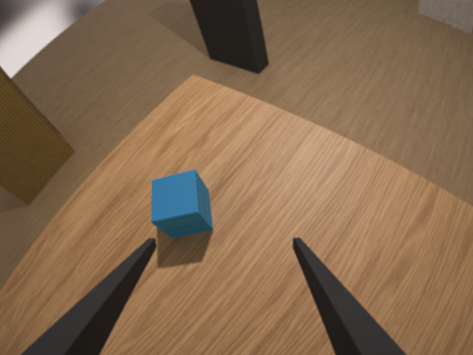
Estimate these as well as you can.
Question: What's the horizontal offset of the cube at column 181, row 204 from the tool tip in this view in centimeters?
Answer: 4.0 cm to the left to line up with the cube at column 181, row 204.

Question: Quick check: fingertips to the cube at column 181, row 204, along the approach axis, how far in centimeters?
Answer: 9.0 cm or so.

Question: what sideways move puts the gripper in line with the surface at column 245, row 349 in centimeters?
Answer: Maybe 1.5 cm to the right.

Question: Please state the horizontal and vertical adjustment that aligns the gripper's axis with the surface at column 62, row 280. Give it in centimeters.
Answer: I'd say 19.9 cm to the left and 11.0 cm down.

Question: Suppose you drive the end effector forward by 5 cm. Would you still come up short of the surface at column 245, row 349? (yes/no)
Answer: No.

